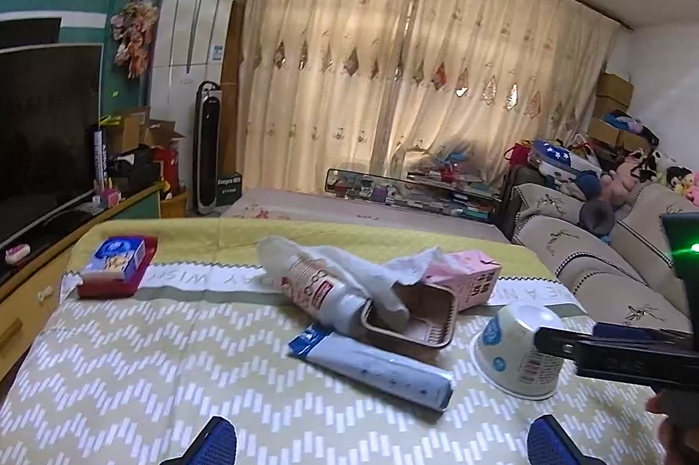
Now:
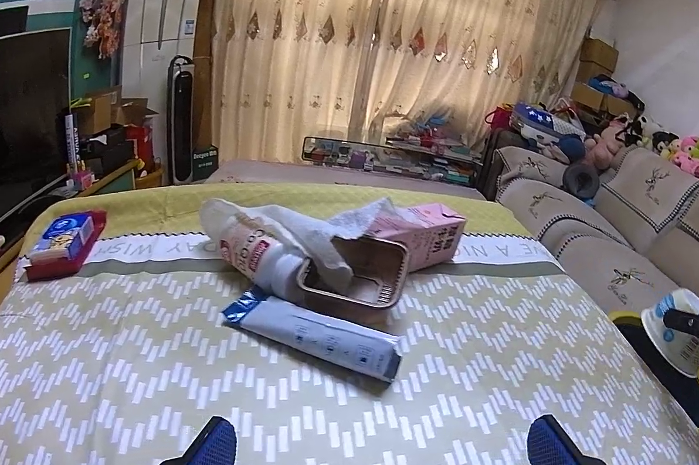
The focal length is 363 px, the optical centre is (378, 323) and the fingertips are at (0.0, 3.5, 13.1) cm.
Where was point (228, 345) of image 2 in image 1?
[295, 375]
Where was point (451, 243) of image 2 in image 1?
[487, 287]
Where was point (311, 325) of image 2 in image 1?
[374, 360]
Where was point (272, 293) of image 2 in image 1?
[334, 329]
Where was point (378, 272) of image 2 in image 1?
[428, 313]
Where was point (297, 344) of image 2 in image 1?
[361, 377]
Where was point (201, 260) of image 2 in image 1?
[259, 293]
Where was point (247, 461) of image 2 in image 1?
out of view
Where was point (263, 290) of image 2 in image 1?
[324, 326]
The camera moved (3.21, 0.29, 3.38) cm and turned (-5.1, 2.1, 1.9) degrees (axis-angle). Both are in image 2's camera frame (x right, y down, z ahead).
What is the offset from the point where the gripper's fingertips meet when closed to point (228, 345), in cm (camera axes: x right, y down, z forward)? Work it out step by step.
Same point in image 1: (295, 375)
Lens distortion: too large to triangulate
Estimated depth ≈ 23.6 cm
Right of the camera ≈ -10.4 cm
Down from the camera ≈ 1.5 cm
Offset = (right, down, depth) - fingertips = (-10.4, 1.5, 23.6) - (0.0, 3.5, 13.1) = (-10.4, -2.0, 10.5) cm
Between the fingers? no
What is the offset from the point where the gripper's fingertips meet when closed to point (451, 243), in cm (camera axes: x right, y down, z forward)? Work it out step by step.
Same point in image 1: (487, 287)
Lens distortion: too large to triangulate
Estimated depth ≈ 35.7 cm
Right of the camera ≈ 7.4 cm
Down from the camera ≈ -8.1 cm
Offset = (right, down, depth) - fingertips = (7.4, -8.1, 35.7) - (0.0, 3.5, 13.1) = (7.4, -11.6, 22.6) cm
Between the fingers? no
